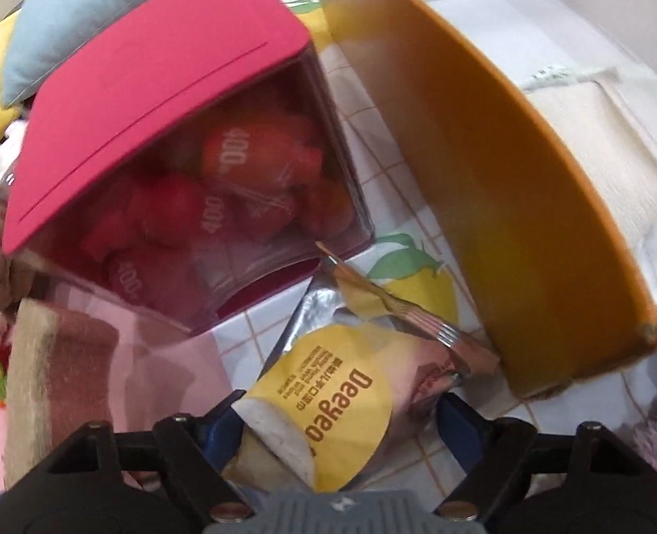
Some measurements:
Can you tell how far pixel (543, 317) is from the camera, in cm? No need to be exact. 9 cm, roughly.
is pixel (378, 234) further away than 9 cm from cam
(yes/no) Yes.
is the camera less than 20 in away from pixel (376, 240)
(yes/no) Yes.
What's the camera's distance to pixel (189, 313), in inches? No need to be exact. About 7 in from the camera.
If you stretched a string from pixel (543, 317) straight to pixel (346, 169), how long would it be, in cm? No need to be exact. ~8 cm
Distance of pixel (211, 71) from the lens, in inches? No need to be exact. Around 4 in.
